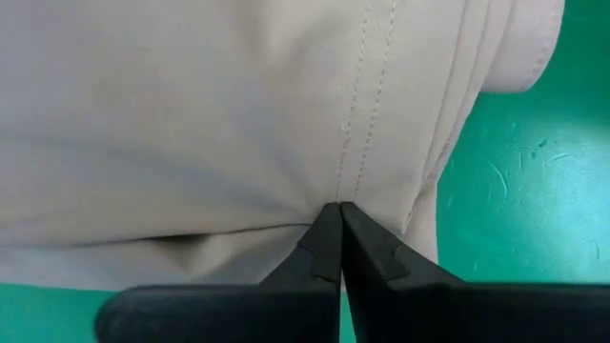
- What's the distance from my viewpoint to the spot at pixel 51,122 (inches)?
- Roughly 4 in.
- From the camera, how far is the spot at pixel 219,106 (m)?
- Roughly 0.10 m.
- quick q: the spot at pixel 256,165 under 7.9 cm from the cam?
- No.
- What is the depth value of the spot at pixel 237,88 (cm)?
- Roughly 9 cm.
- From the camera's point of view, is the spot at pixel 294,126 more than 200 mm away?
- No.
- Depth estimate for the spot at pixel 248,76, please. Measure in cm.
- Roughly 9 cm.
